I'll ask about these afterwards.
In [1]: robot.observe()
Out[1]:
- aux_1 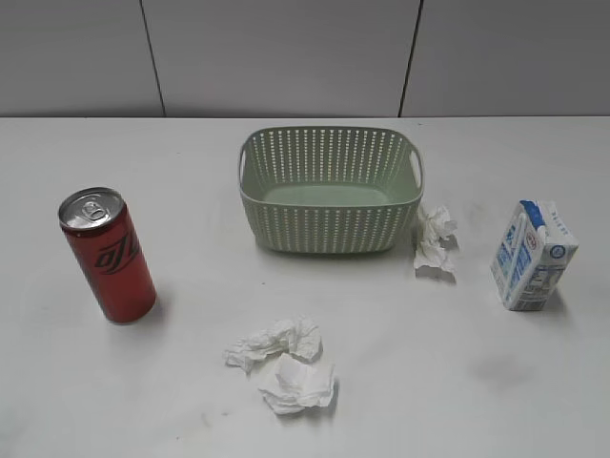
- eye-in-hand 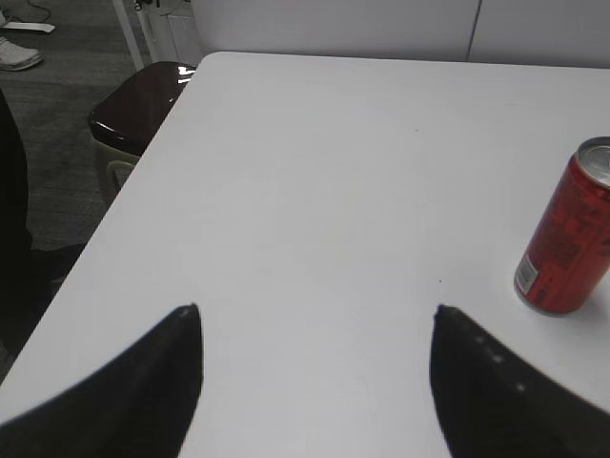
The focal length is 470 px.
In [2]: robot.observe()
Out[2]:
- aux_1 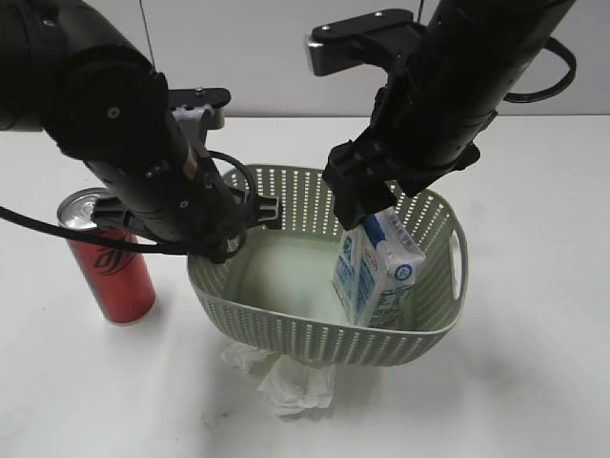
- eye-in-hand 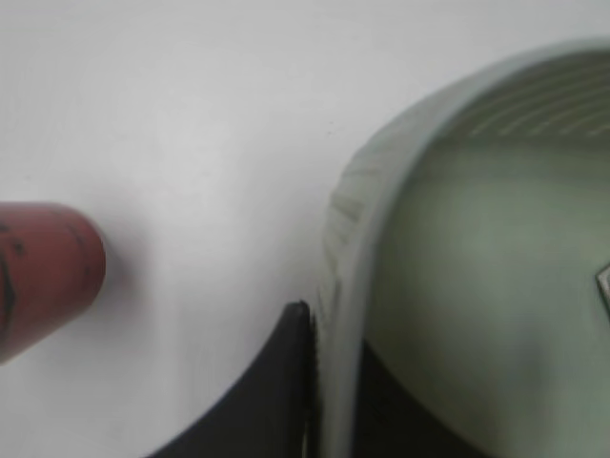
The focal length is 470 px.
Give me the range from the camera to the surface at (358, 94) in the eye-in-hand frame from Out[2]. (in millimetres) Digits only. 201
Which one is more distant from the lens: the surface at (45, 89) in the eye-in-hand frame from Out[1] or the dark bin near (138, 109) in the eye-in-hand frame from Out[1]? surface at (45, 89) in the eye-in-hand frame from Out[1]
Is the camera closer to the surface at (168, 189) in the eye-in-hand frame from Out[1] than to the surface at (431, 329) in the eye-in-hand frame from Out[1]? No
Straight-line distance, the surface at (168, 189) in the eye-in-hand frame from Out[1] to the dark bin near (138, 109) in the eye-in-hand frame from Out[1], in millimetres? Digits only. 412
